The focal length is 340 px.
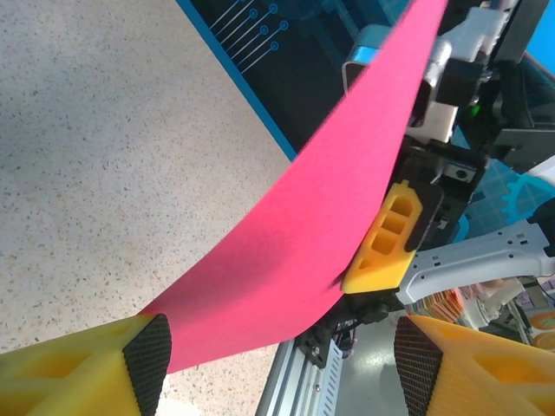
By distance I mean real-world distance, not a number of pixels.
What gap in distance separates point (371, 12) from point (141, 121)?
0.47 m

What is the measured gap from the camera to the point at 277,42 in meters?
0.70

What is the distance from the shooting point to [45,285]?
0.28 metres

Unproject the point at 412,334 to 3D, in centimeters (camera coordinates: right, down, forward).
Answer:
(3.3, 3.1, 8.2)

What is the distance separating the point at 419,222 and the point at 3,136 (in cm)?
35.1

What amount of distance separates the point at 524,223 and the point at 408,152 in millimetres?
343

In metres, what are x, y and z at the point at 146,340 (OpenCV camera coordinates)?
(-0.031, 0.031, 0.079)

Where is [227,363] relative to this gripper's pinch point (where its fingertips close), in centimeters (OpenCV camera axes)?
(-5.9, 14.6, 29.6)

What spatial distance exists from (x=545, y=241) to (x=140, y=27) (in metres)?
0.64

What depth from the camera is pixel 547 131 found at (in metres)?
0.23

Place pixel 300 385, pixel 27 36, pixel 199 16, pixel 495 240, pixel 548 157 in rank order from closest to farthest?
1. pixel 548 157
2. pixel 27 36
3. pixel 495 240
4. pixel 300 385
5. pixel 199 16

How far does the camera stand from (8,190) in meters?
0.29

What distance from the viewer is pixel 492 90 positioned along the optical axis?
0.24 m

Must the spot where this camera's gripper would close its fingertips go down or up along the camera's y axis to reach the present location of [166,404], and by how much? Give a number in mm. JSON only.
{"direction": "down", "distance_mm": 152}

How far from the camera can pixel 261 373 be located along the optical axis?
424 mm

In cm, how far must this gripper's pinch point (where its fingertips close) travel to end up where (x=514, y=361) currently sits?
5.3

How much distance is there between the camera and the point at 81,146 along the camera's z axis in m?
0.36

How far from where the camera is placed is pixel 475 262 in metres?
0.44

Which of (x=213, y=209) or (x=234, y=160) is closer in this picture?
(x=213, y=209)

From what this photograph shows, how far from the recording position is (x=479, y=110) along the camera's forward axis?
250 millimetres

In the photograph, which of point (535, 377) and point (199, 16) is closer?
point (535, 377)

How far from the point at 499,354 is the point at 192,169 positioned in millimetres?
453

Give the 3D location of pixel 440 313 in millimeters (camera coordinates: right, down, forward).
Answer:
(349, 227, 718)

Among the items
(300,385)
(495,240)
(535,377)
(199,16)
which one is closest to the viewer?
(535,377)

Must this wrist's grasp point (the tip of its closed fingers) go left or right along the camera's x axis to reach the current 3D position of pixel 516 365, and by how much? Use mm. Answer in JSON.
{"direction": "right", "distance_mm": 47}

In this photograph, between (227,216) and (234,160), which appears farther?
(234,160)

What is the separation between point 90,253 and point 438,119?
0.31 metres
